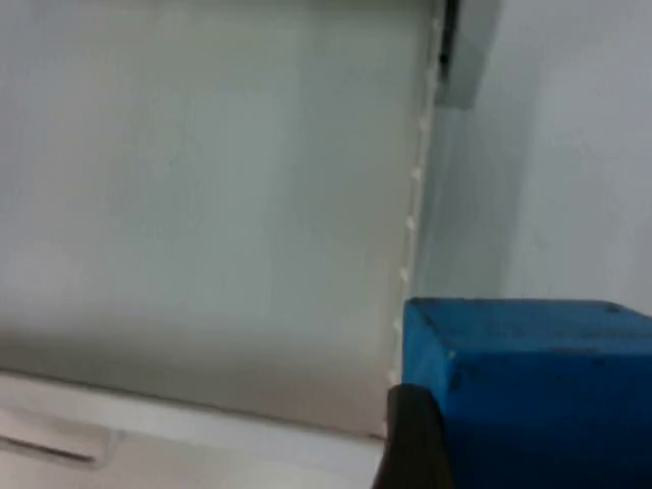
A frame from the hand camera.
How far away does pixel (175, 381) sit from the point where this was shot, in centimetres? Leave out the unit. 31.2
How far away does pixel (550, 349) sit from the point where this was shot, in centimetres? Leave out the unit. 10.5
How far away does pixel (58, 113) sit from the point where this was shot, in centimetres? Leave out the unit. 34.7
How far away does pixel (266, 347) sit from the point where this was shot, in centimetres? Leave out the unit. 31.1
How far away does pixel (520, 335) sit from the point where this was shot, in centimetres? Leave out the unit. 11.3
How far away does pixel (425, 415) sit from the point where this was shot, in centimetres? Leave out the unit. 10.1
